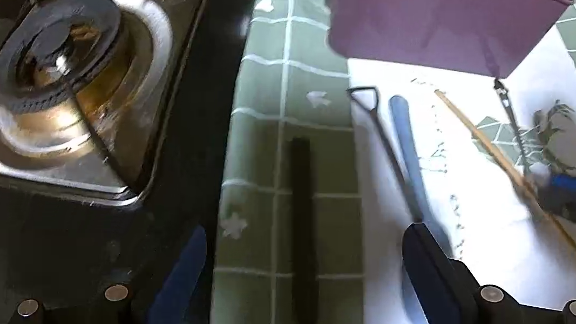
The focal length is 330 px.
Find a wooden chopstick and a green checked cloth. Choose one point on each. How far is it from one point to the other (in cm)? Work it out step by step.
Wooden chopstick: pixel (521, 184), depth ≈ 21.0 cm
Green checked cloth: pixel (290, 89), depth ≈ 22.3 cm
Offset across the image ≈ 18.6 cm
Depth offset = 22.3 - 21.0 = 1.3 cm
Straight-line distance = sqrt(offset across the image^2 + depth offset^2) = sqrt(18.6^2 + 1.3^2) = 18.6 cm
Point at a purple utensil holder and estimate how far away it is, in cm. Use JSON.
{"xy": [419, 1], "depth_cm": 19.7}
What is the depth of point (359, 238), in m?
0.179
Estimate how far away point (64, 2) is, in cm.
20.8
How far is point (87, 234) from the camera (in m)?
0.155
